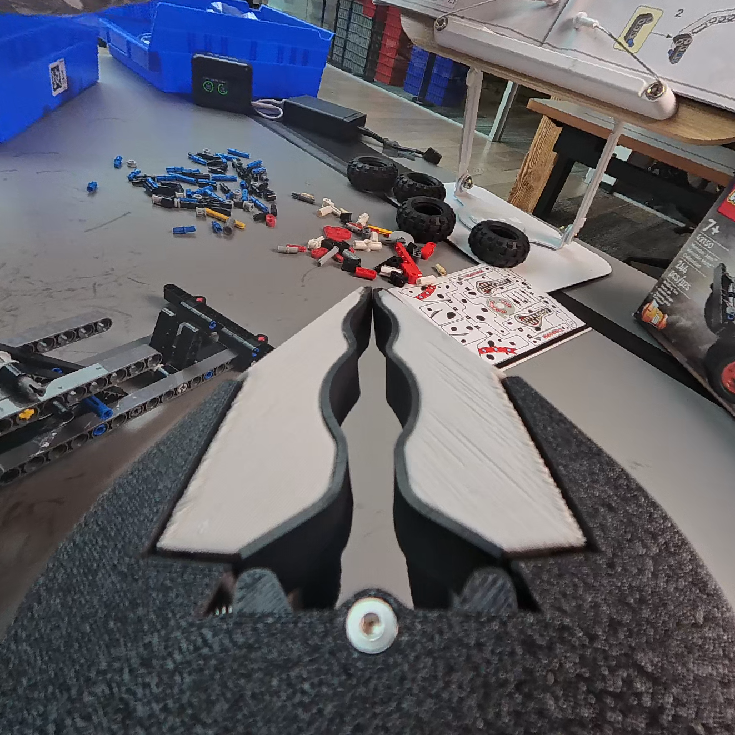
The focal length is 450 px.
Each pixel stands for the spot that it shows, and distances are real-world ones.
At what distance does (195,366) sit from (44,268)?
0.143 m

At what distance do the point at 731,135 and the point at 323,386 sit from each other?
1.186 ft

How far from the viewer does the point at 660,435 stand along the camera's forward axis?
0.283 meters

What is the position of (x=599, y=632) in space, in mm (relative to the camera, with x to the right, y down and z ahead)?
(28, 32, 57)

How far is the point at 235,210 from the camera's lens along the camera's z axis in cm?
38.6

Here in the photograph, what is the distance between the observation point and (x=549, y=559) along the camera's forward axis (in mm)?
65

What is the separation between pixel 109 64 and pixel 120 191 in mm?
445

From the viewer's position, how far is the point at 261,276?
0.319 metres

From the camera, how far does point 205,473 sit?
0.076m

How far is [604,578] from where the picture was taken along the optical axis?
6.2 cm

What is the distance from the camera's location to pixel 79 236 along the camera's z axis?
0.308 m

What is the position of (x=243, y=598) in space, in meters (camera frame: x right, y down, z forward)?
(-0.016, 0.029, 0.060)

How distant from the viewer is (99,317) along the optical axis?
19.4cm

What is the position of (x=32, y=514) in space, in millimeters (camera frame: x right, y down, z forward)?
(-125, 54, 173)

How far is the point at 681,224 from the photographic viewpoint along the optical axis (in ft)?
10.725

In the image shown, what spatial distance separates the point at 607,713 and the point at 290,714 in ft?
0.104

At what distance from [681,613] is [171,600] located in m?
0.065
